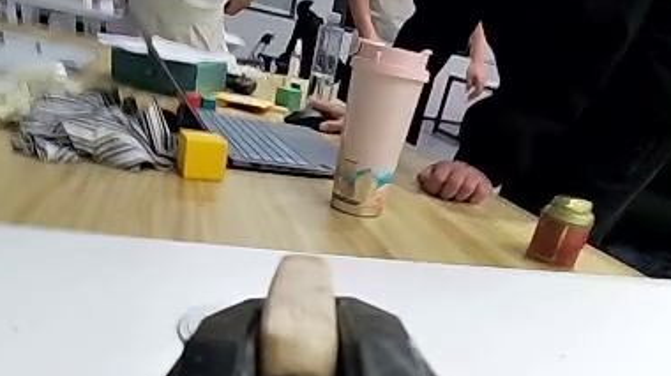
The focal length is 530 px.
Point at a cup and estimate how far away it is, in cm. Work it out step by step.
Position in the image: (391, 75)
Endpoints: (357, 216), (395, 49)
Apparent size = √((395 − 357)² + (216 − 49)²) = 171 px
True size ≈ 16.9 cm
Distance from the camera = focal length × true size / apparent size = 530 × 16.9 / 171 = 52.4 cm
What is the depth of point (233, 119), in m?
0.862
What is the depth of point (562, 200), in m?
0.564
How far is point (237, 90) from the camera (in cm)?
111.0
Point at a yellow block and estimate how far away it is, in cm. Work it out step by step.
Position in the image: (203, 150)
Endpoints: (179, 155), (226, 155)
Apparent size = 226 − 179 = 47 px
True size ≈ 5.0 cm
Distance from the camera = focal length × true size / apparent size = 530 × 5.0 / 47 = 56.4 cm
